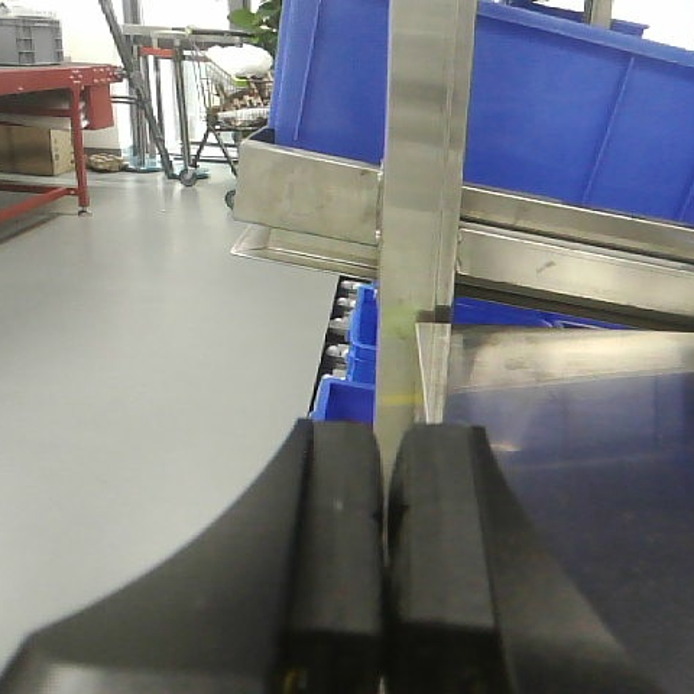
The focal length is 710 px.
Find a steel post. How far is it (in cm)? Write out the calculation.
Location: (427, 190)
Edge pixels: (379, 243), (455, 246)
Size in pixels = √((455 − 379)² + (246 − 243)²) = 76 px
True size ≈ 6.1 cm
Depth = focal length × true size / size in pixels = 710 × 6.1 / 76 = 57.0 cm
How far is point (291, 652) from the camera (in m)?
0.071
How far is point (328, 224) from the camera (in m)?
0.610
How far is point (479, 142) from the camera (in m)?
0.681
